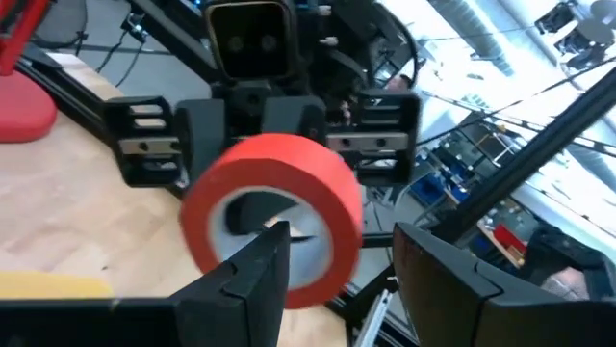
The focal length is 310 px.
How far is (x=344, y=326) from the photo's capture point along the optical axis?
0.58 metres

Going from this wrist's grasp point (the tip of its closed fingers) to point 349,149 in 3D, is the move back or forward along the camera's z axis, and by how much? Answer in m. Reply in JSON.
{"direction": "forward", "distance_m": 0.077}

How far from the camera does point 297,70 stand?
0.634 ft

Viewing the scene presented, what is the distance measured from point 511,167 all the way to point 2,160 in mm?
688

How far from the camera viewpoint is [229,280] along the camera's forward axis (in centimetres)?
6.5

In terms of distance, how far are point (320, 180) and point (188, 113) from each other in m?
0.10

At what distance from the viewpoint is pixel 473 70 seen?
4098 millimetres

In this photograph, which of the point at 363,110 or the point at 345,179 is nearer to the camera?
the point at 345,179

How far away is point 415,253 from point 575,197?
16.291ft

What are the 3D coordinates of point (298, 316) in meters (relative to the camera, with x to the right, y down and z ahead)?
(-0.019, 0.231, 0.514)

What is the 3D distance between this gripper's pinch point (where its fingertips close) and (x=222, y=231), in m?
0.04

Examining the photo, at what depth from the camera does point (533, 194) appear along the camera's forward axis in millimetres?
4042

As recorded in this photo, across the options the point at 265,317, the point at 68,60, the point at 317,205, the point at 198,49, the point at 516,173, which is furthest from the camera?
the point at 198,49

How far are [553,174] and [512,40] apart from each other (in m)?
1.77

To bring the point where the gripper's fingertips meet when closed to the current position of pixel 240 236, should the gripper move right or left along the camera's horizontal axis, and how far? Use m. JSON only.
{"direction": "left", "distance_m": 0.037}

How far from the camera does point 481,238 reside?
4.02 meters

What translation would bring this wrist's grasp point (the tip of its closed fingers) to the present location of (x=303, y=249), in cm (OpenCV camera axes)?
(-1.3, 0.9, 1.1)

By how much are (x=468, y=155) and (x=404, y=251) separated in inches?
187.96

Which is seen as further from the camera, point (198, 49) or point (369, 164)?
point (198, 49)

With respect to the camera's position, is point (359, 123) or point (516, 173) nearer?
point (359, 123)

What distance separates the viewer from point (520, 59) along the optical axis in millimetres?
3828

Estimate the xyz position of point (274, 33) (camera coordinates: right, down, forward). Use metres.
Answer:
(-0.020, -0.082, 0.178)

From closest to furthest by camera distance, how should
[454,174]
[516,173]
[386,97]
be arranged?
[386,97]
[516,173]
[454,174]

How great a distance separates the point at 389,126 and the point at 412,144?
0.02 meters

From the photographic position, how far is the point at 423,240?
0.09 meters

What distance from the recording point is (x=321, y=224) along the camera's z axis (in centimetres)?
10.5

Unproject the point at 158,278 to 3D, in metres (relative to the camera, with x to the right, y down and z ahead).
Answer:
(-0.190, 0.126, 0.387)
